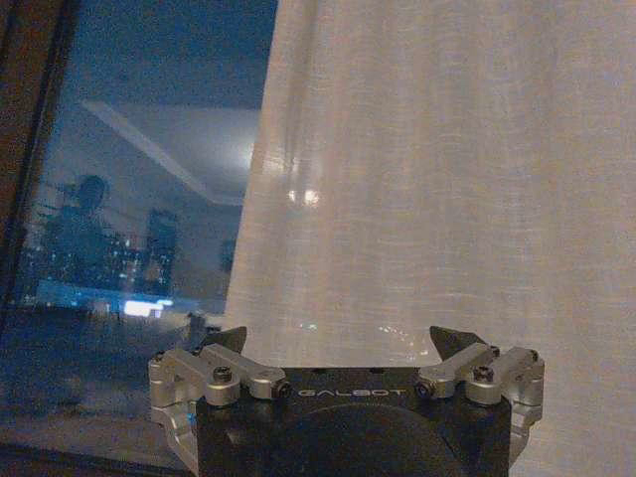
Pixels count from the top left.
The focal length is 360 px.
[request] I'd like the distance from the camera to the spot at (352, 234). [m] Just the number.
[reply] 0.325
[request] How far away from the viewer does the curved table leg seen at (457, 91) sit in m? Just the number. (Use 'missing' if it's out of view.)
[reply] missing
